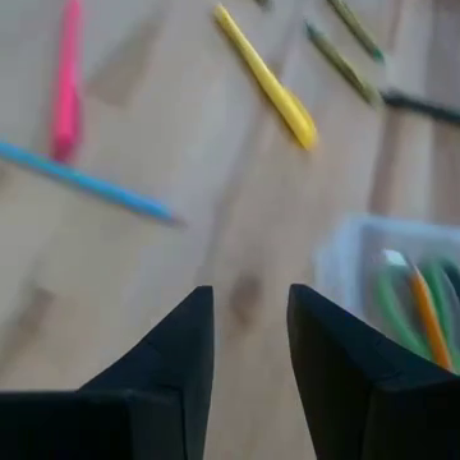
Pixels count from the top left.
1. To widen the gap between the pink highlighter at (67, 127) and the yellow highlighter at (291, 109) by moving only the yellow highlighter at (291, 109), should it be shoved left or right in the image?
A. right B. left
A
2. If the camera panned left, would the pink highlighter at (67, 127)'s distance from the centre of the view grow?
A. yes B. no
B
